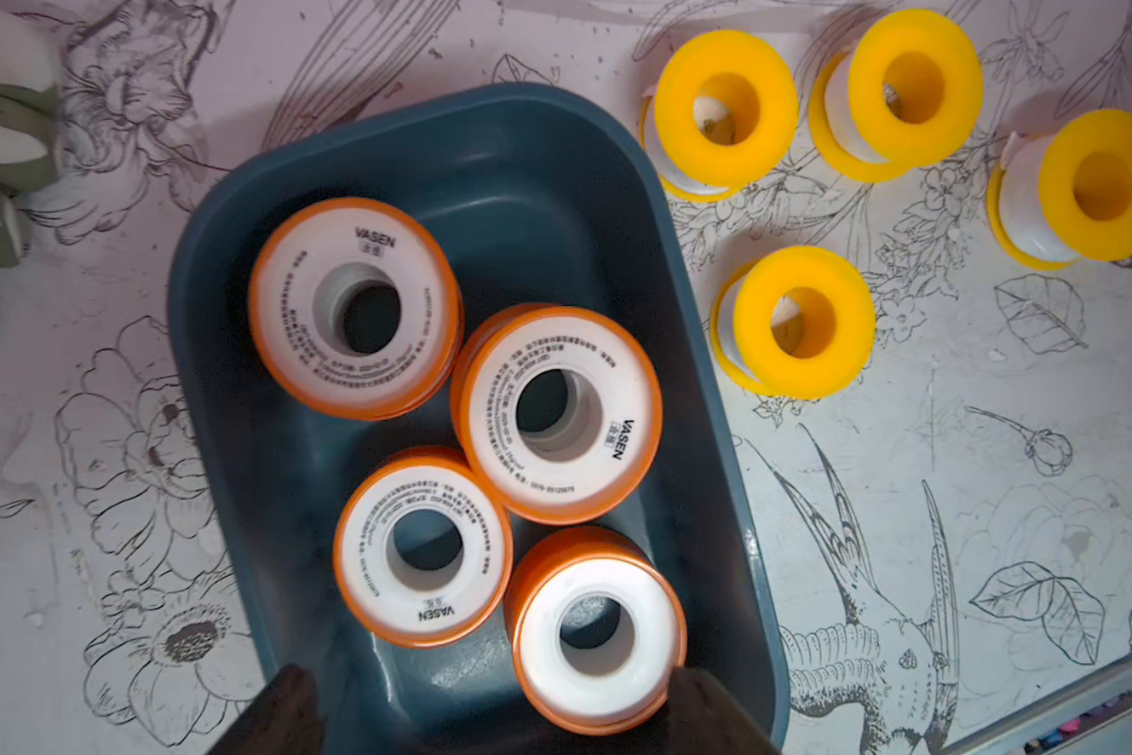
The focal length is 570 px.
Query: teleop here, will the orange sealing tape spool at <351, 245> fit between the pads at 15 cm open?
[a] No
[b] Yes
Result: [b] Yes
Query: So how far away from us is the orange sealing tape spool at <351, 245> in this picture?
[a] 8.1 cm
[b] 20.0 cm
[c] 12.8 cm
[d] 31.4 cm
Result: [b] 20.0 cm
